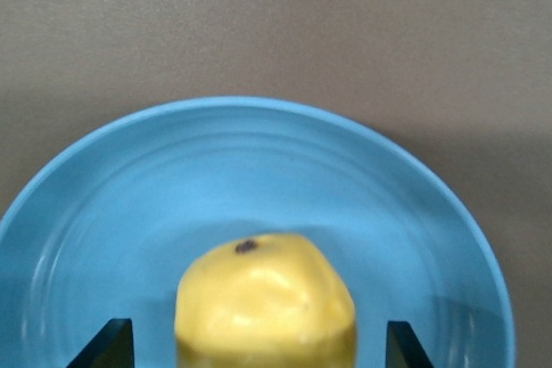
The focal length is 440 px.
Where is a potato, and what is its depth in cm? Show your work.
Location: (265, 335)
Endpoints: (175, 338), (355, 338)
Size in the image = 355 - 175 = 180 px
Physical size ≈ 5.7 cm
Depth = focal length · physical size / size in the image = 440 · 5.7 / 180 = 13.9 cm
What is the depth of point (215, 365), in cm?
13.1
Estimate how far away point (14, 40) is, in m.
0.164
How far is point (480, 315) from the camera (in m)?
0.161
